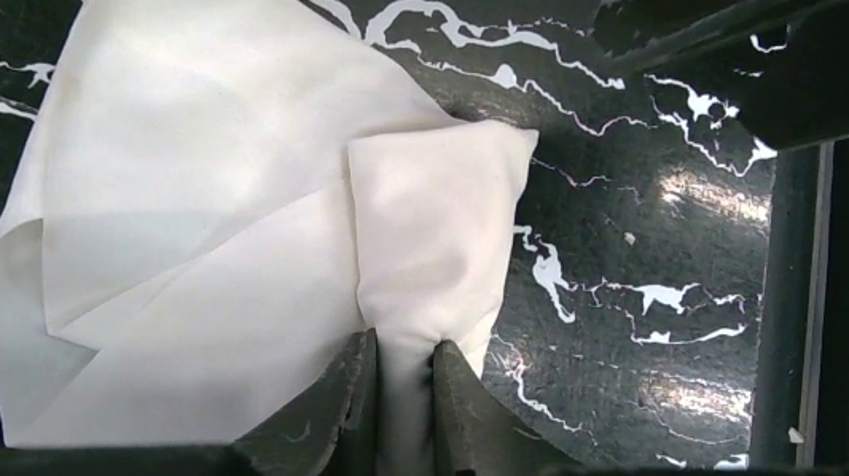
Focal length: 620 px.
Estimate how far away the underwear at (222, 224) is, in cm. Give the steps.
Physical size ≈ 10.8 cm
Endpoints: (20, 160), (497, 313)
Apparent size = √((497 - 20)² + (313 - 160)²) = 501 px
Depth = focal length × physical size / apparent size = 620 × 10.8 / 501 = 13.4 cm
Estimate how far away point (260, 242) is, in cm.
14.3
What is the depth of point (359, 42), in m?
0.155
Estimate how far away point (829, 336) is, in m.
0.219
